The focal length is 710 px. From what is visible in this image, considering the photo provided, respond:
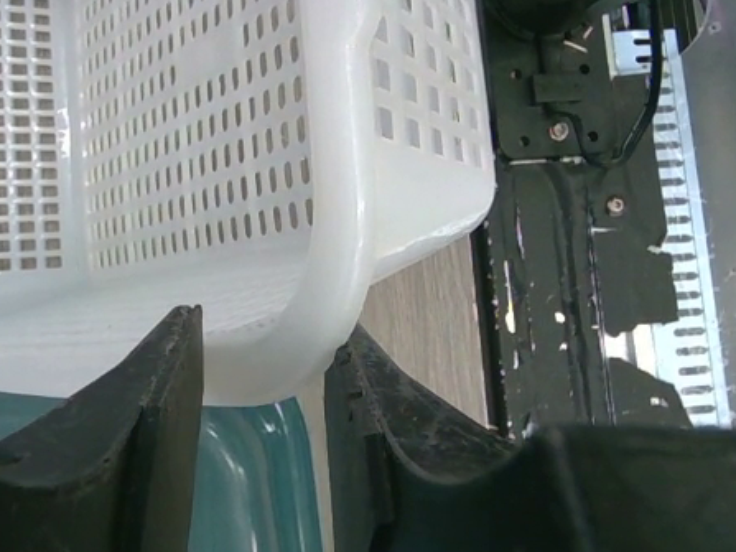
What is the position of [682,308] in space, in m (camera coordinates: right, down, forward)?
(0.178, 0.018, 0.437)

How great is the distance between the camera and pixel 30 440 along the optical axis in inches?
3.00

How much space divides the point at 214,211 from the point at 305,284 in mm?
175

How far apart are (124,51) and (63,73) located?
0.049 m

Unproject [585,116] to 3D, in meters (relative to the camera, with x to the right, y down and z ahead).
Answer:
(0.124, -0.093, 0.427)

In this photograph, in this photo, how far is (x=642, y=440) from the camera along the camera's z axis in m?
0.037

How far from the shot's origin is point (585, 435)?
37 mm

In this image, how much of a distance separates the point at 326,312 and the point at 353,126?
0.031m

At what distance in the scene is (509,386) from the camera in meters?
0.423

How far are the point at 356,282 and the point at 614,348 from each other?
345 millimetres

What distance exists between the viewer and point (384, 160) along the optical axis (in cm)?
14.5

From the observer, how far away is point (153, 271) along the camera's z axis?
1.038 ft

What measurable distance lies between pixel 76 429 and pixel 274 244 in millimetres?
182

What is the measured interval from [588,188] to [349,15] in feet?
1.113

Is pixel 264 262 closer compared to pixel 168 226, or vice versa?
pixel 264 262

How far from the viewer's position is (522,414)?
1.389 feet

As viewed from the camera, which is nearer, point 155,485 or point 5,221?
point 155,485

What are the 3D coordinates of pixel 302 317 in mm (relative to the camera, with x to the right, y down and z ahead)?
(-12, 7, 121)

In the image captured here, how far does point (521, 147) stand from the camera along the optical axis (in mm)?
423

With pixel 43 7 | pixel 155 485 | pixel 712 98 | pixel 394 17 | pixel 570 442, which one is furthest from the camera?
pixel 712 98

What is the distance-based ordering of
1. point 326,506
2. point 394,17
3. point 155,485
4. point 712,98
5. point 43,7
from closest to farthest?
point 155,485 < point 394,17 < point 43,7 < point 326,506 < point 712,98

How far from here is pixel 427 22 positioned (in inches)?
6.81

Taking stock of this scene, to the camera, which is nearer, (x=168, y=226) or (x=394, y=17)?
(x=394, y=17)
